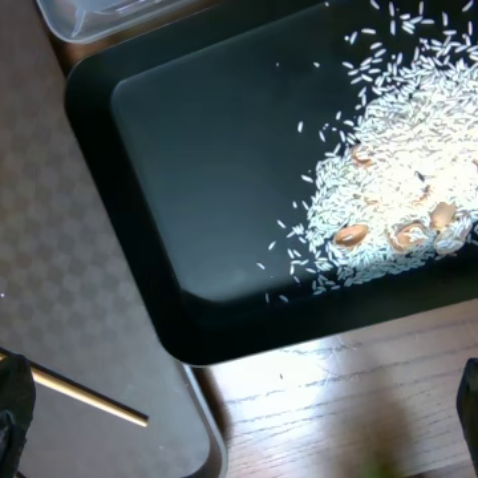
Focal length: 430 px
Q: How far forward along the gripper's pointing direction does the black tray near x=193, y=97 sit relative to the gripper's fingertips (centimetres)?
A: 19.8 centimetres more.
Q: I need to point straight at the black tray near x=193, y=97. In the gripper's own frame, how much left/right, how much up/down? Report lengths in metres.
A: You'd move 0.030 metres to the left and 0.040 metres up.
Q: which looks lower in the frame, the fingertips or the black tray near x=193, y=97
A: The fingertips are lower in the frame.
